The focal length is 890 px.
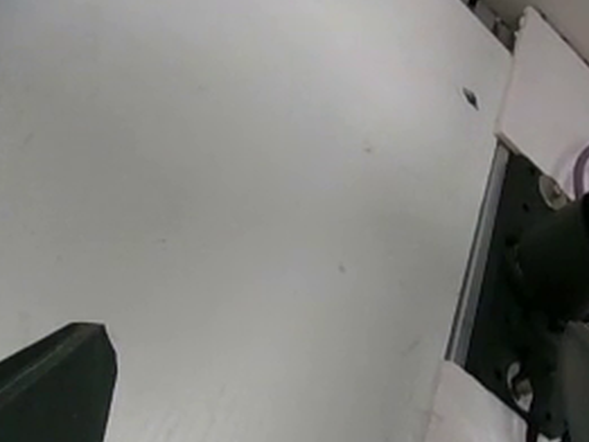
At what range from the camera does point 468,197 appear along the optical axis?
0.533m

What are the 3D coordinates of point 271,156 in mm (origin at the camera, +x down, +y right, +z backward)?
(-31, -10, -435)

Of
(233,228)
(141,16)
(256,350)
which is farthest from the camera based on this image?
(141,16)

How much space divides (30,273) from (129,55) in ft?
0.418

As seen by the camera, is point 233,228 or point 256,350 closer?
point 256,350

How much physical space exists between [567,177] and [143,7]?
1.124 feet

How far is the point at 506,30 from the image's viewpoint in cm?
70.9

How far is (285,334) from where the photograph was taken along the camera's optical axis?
385 millimetres

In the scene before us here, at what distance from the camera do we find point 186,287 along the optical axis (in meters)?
0.365

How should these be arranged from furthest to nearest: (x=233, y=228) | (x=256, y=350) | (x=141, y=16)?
1. (x=141, y=16)
2. (x=233, y=228)
3. (x=256, y=350)

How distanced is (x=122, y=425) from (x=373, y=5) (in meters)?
0.347

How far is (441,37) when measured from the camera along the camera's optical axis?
0.610 meters

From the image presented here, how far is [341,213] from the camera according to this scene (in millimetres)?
450

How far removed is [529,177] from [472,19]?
142 millimetres

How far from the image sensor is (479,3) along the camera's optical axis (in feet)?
2.352

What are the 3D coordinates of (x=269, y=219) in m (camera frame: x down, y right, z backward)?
(0.000, -0.011, -0.413)

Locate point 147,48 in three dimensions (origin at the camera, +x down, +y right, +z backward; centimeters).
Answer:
(-8.0, -6.7, -41.7)

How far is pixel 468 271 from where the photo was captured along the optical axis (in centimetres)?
49.7

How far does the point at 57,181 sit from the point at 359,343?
155mm

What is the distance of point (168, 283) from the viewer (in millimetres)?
359

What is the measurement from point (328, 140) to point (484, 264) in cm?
11.7

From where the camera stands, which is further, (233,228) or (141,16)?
(141,16)
